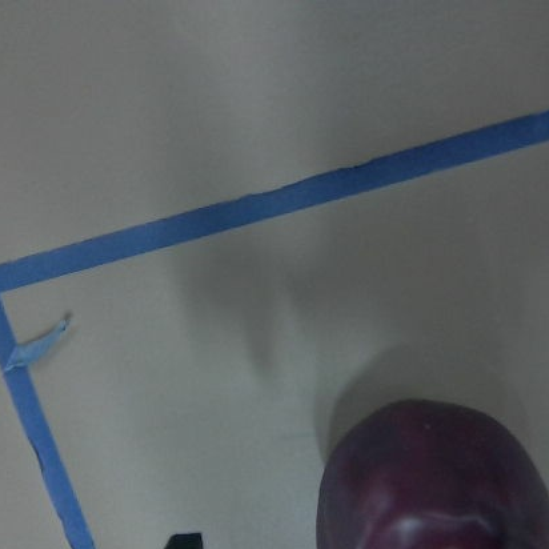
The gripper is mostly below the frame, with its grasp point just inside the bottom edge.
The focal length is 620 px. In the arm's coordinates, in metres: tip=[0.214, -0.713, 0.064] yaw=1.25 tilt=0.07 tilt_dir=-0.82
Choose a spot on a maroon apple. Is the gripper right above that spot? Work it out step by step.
Maroon apple: at (436, 529)
Going straight down, the gripper lands at: (387, 523)
Error right in the picture ≈ 0.014 m
Error up in the picture ≈ -0.001 m
Picture right, in the arm's axes = (cos(yaw), sin(yaw)) = (cos(1.25), sin(1.25)) = (0.315, 0.949)
Picture up, in the arm's axes = (-sin(yaw), cos(yaw)) = (-0.949, 0.315)
Move = error right · picture right + error up · picture up = 0.014 · (0.315, 0.949) + (-0.001) · (-0.949, 0.315) = (0.005, 0.013) m
New position = tip + move = (0.214, -0.713) + (0.005, 0.013) = (0.219, -0.700) m
Distance to move = √(0.005² + 0.013²) = 0.014 m
Lined up (within 0.02 m)? 0.014 < 0.02, so yes
